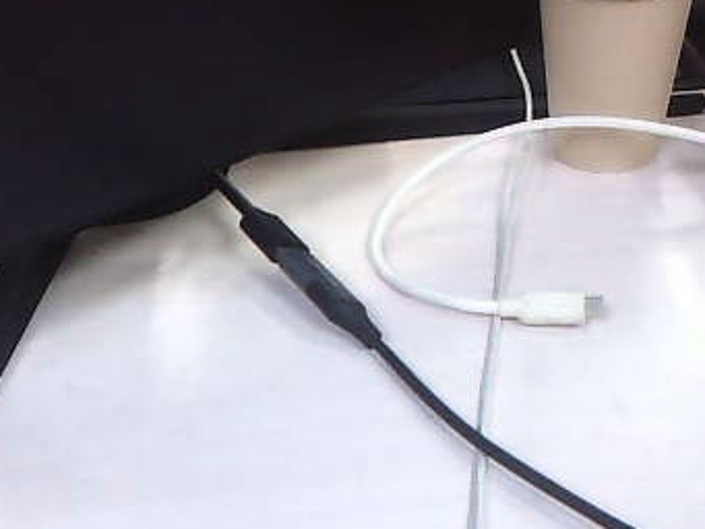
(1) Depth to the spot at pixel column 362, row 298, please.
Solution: 0.384 metres
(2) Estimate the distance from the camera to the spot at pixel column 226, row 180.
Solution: 0.436 metres
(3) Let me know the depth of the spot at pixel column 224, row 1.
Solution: 0.359 metres
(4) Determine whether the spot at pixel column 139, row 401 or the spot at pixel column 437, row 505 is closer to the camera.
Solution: the spot at pixel column 437, row 505
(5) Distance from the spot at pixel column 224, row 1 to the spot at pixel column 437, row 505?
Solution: 0.202 metres
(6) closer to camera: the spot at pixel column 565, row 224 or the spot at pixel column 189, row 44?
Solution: the spot at pixel column 189, row 44
